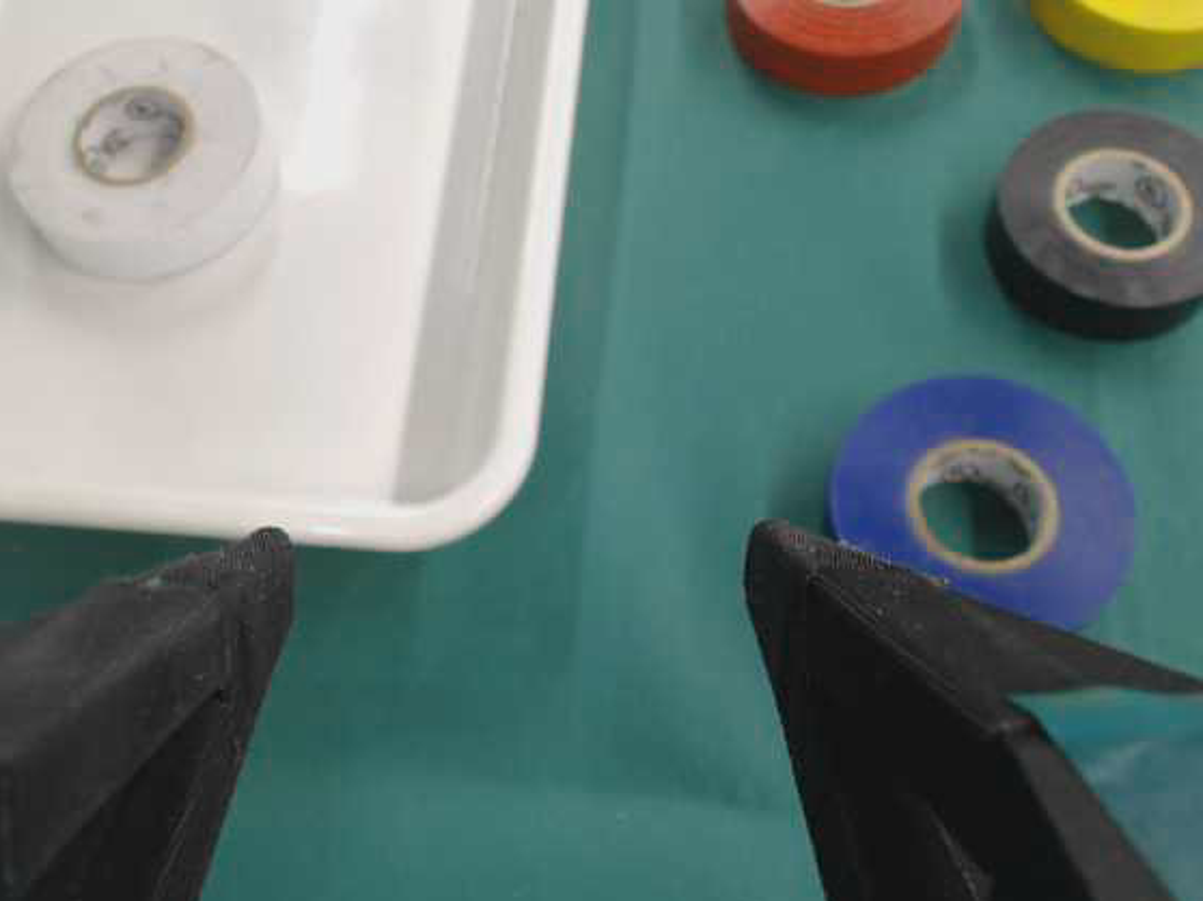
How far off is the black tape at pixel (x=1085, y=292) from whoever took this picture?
The black tape at pixel (x=1085, y=292) lies at roughly 36.3 centimeters from the camera.
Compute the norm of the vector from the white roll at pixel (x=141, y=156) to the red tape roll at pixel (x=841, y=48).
The straight-line distance between the white roll at pixel (x=141, y=156) and the red tape roll at pixel (x=841, y=48) is 20.9 centimeters.
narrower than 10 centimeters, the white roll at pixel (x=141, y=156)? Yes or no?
Yes.
